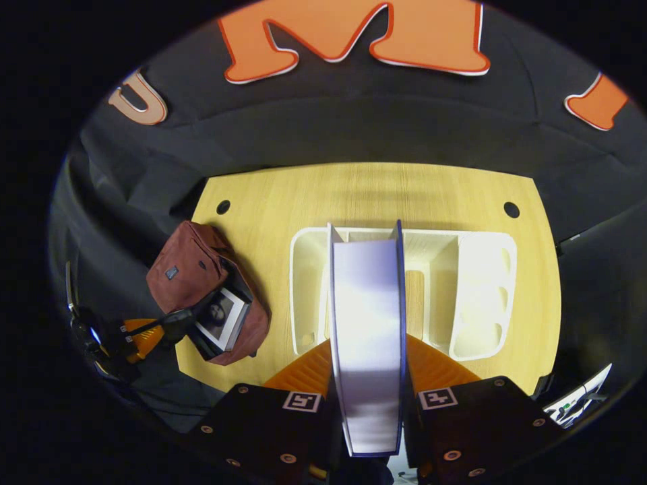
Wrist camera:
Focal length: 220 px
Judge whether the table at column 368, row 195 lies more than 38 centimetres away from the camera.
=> Yes.
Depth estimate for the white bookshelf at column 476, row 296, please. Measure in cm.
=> 26
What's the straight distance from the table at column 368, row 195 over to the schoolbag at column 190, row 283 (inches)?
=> 21
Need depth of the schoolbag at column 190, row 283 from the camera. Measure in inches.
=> 19
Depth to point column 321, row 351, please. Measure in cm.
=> 12
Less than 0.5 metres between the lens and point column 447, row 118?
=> Yes.
